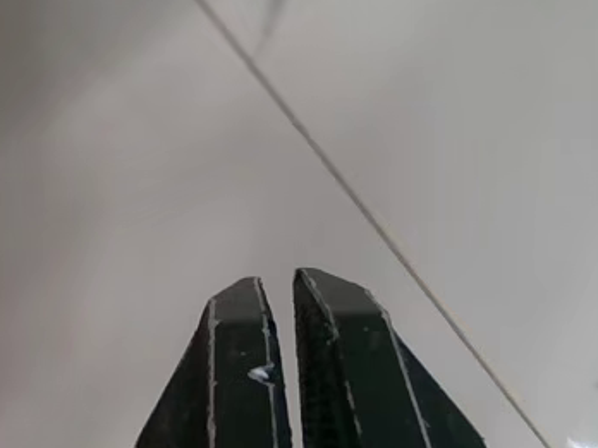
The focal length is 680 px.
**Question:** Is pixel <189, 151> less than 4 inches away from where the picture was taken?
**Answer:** no

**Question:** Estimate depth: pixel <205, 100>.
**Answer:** around 7 inches

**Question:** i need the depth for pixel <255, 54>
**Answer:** around 7 inches

